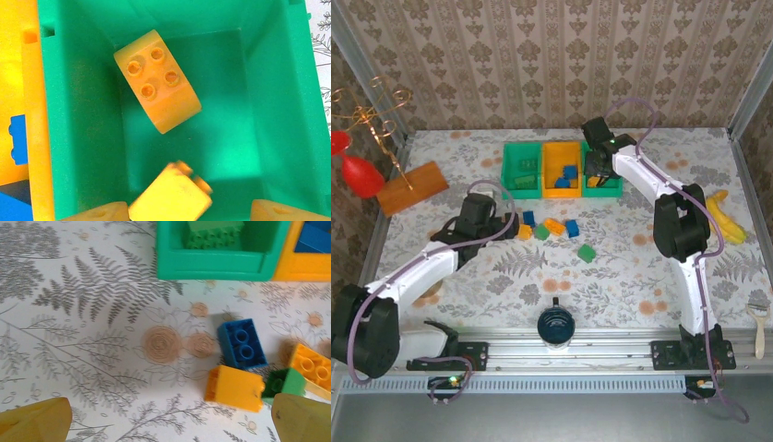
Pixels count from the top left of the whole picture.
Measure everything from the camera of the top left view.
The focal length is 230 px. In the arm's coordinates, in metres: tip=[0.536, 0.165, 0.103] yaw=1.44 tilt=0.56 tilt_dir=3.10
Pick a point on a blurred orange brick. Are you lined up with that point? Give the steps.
Blurred orange brick: at (170, 205)
Where the gripper would land: (193, 192)
Error right in the picture: about -0.014 m
Error up in the picture: about -0.007 m
Picture right, in the arm's axes = (cos(yaw), sin(yaw)) = (cos(1.44), sin(1.44)) = (0.130, 0.991)
Picture up, in the arm's axes = (-sin(yaw), cos(yaw)) = (-0.991, 0.130)
Move = error right * picture right + error up * picture up = -0.014 * (0.130, 0.991) + (-0.007) * (-0.991, 0.130) = (0.005, -0.015) m
Goal = tip + move = (0.536, 0.165) + (0.005, -0.015) = (0.541, 0.150) m
Length of the move = sqrt(0.005^2 + (-0.015)^2) = 0.016 m
Lined up (within 0.02 m)? 0.016 < 0.02, so yes
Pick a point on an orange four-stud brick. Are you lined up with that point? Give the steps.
Orange four-stud brick: at (156, 79)
Where the gripper would land: (193, 192)
Error right in the picture: about -0.020 m
Error up in the picture: about 0.067 m
Picture right, in the arm's axes = (cos(yaw), sin(yaw)) = (cos(1.44), sin(1.44)) = (0.130, 0.991)
Picture up, in the arm's axes = (-sin(yaw), cos(yaw)) = (-0.991, 0.130)
Move = error right * picture right + error up * picture up = -0.020 * (0.130, 0.991) + 0.067 * (-0.991, 0.130) = (-0.069, -0.011) m
Goal = tip + move = (0.536, 0.165) + (-0.069, -0.011) = (0.467, 0.154) m
Length of the move = sqrt((-0.069)^2 + (-0.011)^2) = 0.070 m
Lined up (within 0.02 m)? 0.070 >= 0.02, so no
